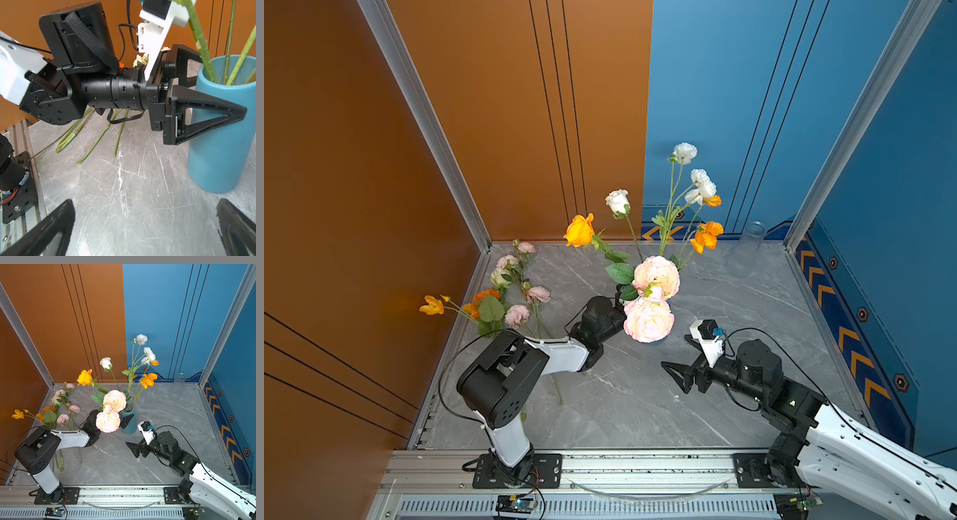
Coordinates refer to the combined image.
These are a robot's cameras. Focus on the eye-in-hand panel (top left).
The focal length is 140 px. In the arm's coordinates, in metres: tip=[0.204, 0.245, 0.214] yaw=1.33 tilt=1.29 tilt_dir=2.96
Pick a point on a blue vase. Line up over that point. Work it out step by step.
Blue vase: pixel (225, 144)
Where the gripper would land: (169, 253)
Offset right in the image ≈ 0.095 m
Offset up in the image ≈ 0.084 m
Image right, in the arm's axes = (cos(yaw), sin(yaw)) = (cos(1.33), sin(1.33)) = (0.238, 0.971)
Image up, in the arm's axes = (-sin(yaw), cos(yaw)) = (-0.971, 0.238)
Move = offset right * image right + offset up * image up = 0.095 * (0.238, 0.971) + 0.084 * (-0.971, 0.238) = (-0.059, 0.112) m
New position = tip + move = (0.204, 0.245) + (-0.059, 0.112) = (0.145, 0.357) m
Length of the move = sqrt((-0.059)^2 + 0.112^2) = 0.127 m
Lined up to begin with (within 0.02 m)? 0.127 >= 0.02, so no
